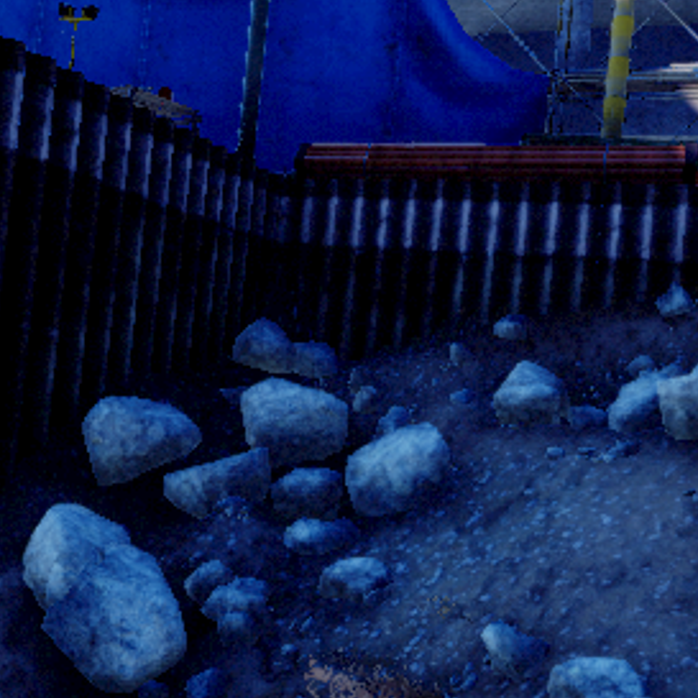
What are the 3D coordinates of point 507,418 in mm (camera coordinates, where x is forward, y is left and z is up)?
(10994, -2144, -923)

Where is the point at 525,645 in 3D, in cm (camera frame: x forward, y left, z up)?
(593, -128, -214)

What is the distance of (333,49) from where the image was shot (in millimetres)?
21818

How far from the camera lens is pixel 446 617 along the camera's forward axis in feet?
23.4

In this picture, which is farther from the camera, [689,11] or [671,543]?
[689,11]

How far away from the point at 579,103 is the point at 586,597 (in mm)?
17483

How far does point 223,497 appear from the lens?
9649 millimetres

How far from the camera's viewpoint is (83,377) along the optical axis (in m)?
11.0

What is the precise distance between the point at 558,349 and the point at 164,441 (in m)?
6.29

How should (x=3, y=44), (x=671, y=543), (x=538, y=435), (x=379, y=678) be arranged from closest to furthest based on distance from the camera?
(x=379, y=678) → (x=671, y=543) → (x=3, y=44) → (x=538, y=435)

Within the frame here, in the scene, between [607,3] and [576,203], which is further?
[607,3]

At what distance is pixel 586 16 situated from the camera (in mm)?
21255

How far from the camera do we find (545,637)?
6.25 metres

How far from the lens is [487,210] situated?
14.1 meters

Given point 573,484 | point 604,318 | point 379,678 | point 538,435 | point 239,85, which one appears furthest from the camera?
point 239,85

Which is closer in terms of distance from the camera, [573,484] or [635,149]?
[573,484]

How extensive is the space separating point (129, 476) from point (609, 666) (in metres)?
6.64

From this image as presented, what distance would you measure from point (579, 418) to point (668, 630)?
518cm

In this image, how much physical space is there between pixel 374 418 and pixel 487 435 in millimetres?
2038

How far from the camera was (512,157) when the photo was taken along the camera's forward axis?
14048 mm

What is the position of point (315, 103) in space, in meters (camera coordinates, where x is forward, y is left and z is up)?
(21.97, 0.88, 6.64)

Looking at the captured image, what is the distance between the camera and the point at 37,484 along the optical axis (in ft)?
32.0
